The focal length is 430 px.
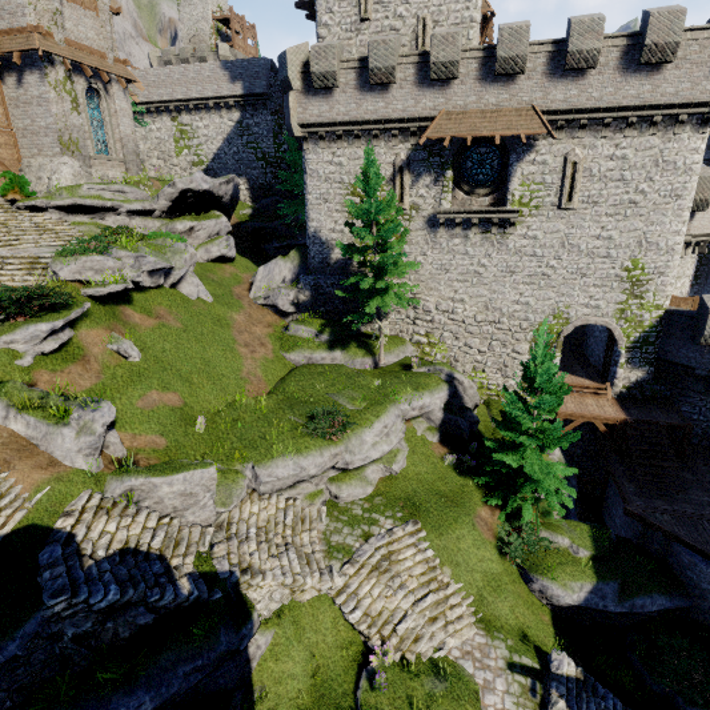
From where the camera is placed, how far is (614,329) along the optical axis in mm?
22258

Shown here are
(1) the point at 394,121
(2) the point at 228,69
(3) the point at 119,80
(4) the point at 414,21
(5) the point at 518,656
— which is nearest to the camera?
(5) the point at 518,656

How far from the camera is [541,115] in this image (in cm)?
1947

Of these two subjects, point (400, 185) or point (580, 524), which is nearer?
point (580, 524)

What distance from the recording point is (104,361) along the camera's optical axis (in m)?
16.5

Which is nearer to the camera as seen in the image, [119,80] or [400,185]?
[400,185]

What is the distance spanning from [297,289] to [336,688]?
19187 millimetres

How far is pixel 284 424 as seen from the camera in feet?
58.7

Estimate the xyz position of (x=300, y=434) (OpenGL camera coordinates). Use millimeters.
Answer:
(-2188, -3197, -17214)

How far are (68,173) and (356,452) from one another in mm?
22402

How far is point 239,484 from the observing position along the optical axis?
1503cm

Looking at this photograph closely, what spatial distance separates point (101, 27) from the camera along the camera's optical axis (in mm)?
25658

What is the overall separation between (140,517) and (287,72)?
21469mm

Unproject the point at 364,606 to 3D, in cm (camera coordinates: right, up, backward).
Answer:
(30, -800, -1367)

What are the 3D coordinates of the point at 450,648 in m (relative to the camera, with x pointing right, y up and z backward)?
(3.08, -9.39, -13.73)

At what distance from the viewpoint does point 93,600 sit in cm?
966

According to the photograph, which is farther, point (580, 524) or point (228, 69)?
point (228, 69)

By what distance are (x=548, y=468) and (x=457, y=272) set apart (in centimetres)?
1163

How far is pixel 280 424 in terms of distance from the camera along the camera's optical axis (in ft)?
58.7

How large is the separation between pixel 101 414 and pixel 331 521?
879 cm

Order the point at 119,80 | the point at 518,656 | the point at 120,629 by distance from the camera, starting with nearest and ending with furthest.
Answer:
the point at 120,629 → the point at 518,656 → the point at 119,80

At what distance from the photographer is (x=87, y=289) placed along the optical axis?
17410 millimetres

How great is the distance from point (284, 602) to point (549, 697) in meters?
8.18
